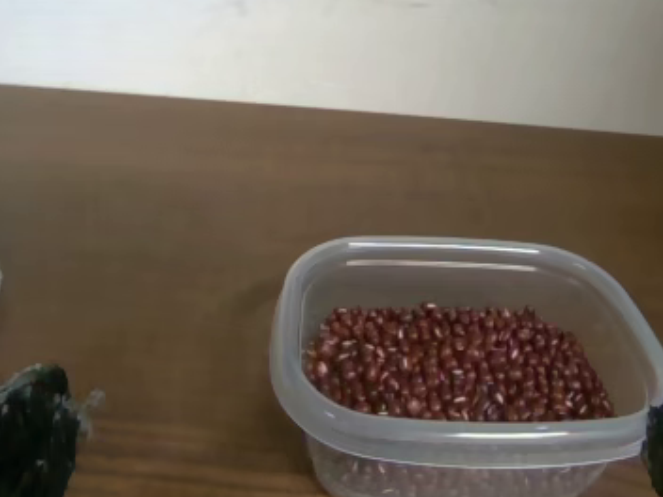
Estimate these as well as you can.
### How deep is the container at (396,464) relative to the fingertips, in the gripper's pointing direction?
about 9 centimeters

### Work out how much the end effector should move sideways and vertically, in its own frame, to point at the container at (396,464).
right 1 centimeter and down 12 centimeters

